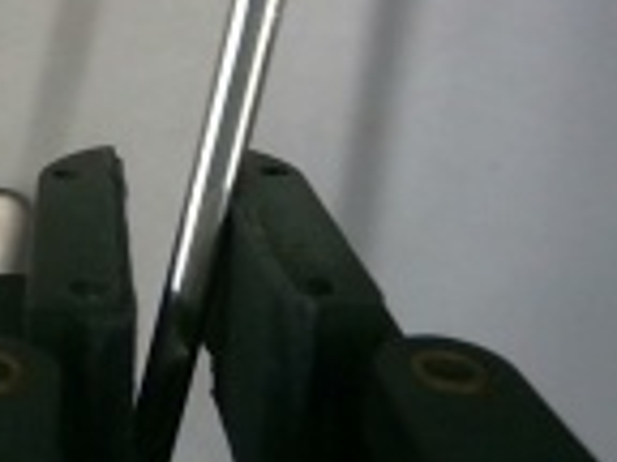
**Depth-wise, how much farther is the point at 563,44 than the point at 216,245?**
Roughly 5.8 cm farther from the camera.

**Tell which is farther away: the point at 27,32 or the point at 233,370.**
I'd go with the point at 27,32.

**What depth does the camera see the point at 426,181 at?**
14.7 cm from the camera.

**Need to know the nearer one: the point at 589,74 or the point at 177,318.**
The point at 177,318, I think.

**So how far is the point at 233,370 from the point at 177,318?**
About 0.7 cm.

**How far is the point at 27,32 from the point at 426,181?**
It comes to 6.7 cm.

